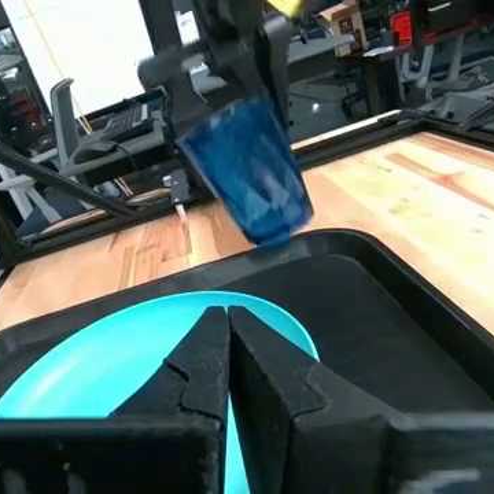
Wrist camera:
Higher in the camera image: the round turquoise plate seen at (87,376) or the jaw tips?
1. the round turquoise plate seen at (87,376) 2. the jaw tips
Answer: 2.
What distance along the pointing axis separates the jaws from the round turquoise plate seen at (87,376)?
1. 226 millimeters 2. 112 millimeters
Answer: 1.
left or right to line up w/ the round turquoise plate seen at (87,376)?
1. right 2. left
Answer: 2.
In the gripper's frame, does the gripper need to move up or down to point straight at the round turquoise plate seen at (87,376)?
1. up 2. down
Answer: 2.
